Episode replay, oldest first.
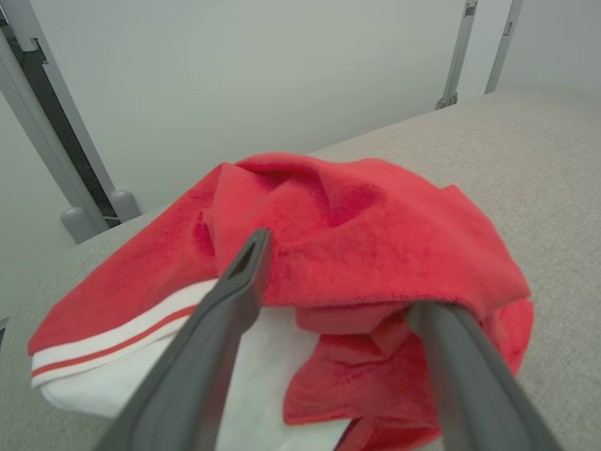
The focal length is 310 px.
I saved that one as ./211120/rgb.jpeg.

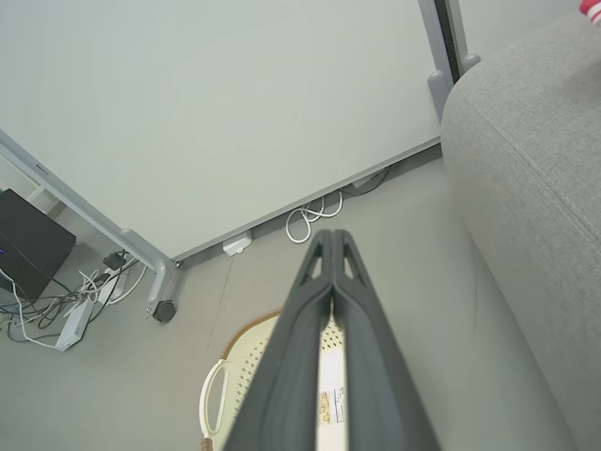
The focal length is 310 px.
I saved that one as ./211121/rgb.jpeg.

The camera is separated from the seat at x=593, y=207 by 18 cm.
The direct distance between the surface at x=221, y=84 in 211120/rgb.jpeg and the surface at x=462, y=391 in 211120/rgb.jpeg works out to 64 cm.
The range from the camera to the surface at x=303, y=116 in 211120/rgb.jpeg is 74 cm.
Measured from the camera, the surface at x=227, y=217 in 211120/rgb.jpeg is 13 cm away.
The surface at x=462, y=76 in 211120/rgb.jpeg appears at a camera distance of 95 cm.
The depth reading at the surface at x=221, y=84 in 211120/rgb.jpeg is 60 cm.
